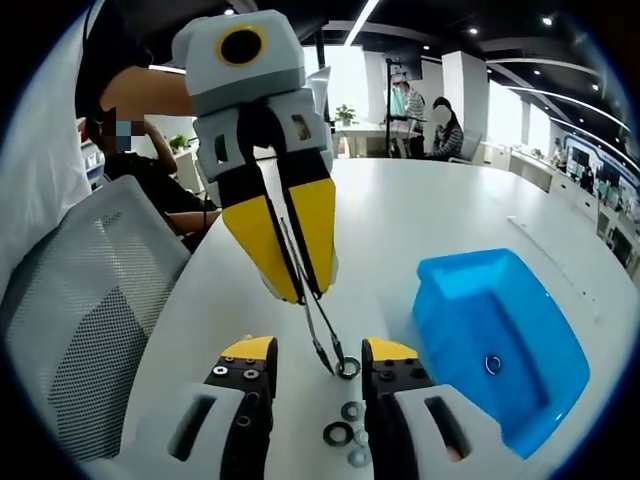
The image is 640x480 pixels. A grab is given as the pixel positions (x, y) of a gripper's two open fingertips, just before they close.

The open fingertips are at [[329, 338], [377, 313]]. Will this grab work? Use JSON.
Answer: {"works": false, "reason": "misses"}

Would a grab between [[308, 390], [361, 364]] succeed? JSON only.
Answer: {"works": false, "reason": "misses"}

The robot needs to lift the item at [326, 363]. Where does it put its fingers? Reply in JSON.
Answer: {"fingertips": [[301, 351], [333, 338]]}

